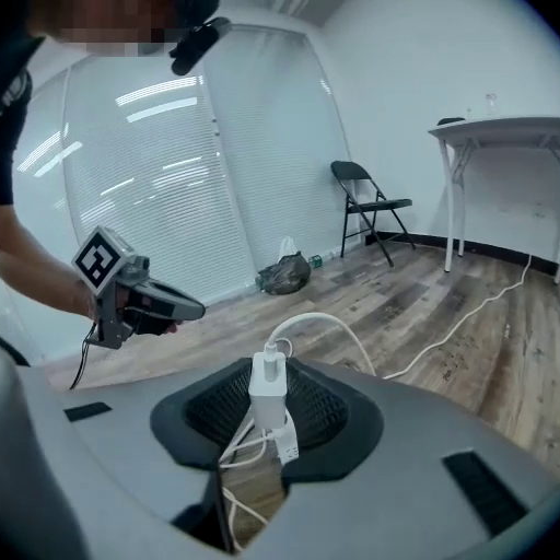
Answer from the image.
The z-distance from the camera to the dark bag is 998 mm.
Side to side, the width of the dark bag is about 198 mm.
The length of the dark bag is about 325 mm.
